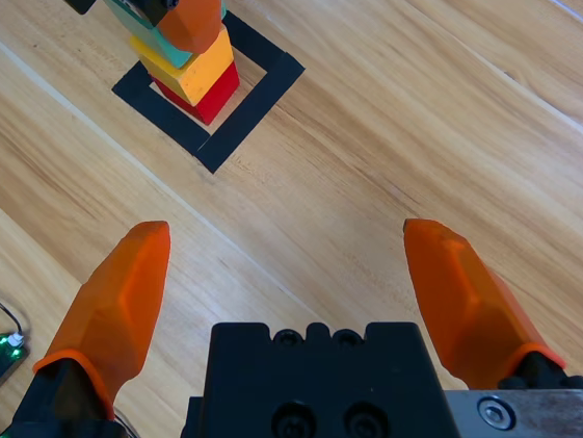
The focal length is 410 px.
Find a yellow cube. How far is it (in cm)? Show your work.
Location: (191, 80)
Edge pixels: (149, 72), (231, 63)
Apparent span = sqrt((231 - 149)**2 + (72 - 63)**2) = 82 px
Actual span ~ 4.9 cm
Depth = focal length * actual span / apparent span = 410 * 4.9 / 82 = 24.5 cm
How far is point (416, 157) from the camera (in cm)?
28.5
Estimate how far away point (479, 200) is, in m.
0.279
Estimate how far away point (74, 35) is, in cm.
30.8
